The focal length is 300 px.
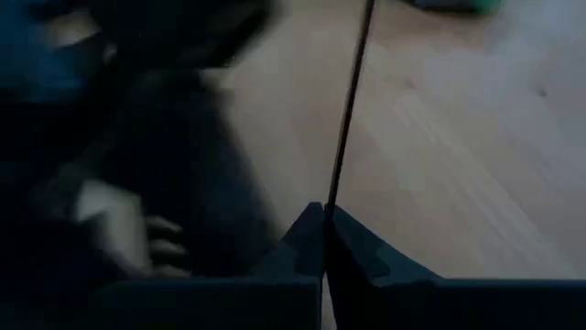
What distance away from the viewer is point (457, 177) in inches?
6.42

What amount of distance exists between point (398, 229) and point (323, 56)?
0.147m

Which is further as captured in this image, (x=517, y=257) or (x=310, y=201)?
(x=310, y=201)

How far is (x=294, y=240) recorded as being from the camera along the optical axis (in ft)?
0.248

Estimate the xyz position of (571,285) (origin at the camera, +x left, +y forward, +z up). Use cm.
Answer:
(-3.3, 3.5, -1.4)

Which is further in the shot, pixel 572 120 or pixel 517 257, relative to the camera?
pixel 572 120

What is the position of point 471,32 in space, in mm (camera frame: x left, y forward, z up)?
(-124, 210, 95)

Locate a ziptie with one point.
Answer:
[348, 110]

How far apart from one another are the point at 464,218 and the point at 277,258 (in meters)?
0.125

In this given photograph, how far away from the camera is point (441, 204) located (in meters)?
0.158

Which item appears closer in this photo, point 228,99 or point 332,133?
point 332,133

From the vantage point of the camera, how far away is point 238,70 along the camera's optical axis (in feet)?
0.837

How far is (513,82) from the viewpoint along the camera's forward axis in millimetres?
182

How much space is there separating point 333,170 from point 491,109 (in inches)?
3.97

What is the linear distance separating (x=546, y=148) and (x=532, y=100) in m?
0.033

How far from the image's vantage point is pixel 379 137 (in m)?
0.187

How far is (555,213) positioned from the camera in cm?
14.3

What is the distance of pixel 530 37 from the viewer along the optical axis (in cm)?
19.5
